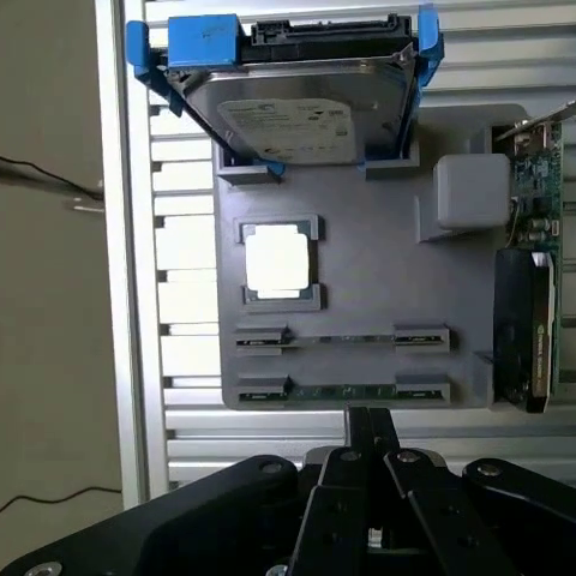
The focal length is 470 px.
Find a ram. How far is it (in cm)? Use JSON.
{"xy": [345, 391], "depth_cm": 32.4}
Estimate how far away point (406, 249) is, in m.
0.327
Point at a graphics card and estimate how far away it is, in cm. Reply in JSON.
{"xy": [532, 323], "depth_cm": 25.3}
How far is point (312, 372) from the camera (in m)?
0.337
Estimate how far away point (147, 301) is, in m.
0.351
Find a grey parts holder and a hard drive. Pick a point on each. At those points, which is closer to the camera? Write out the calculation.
Grey parts holder: pixel (357, 276), depth ≈ 33.0 cm
Hard drive: pixel (295, 120), depth ≈ 23.3 cm
Compare the depths: 23.3 < 33.0
Closer to the camera: hard drive
